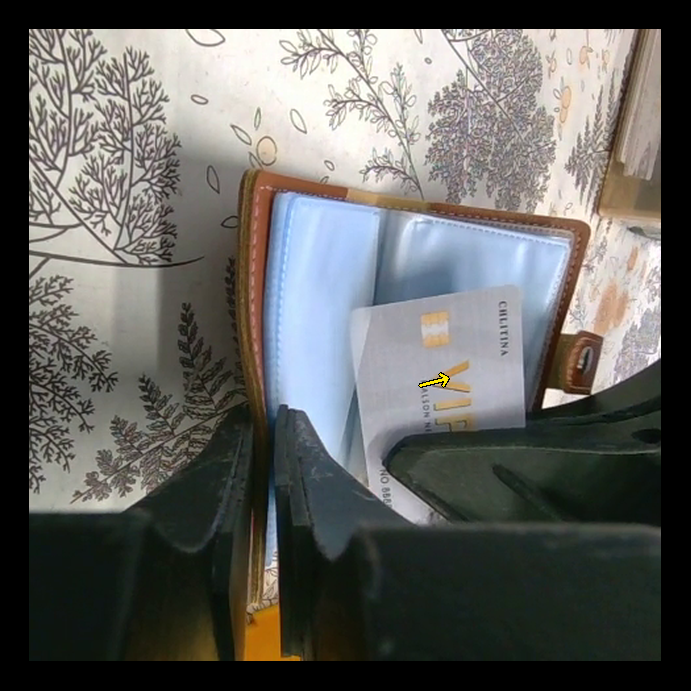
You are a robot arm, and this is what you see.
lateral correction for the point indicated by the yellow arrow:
right
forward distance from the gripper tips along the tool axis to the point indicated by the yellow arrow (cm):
3
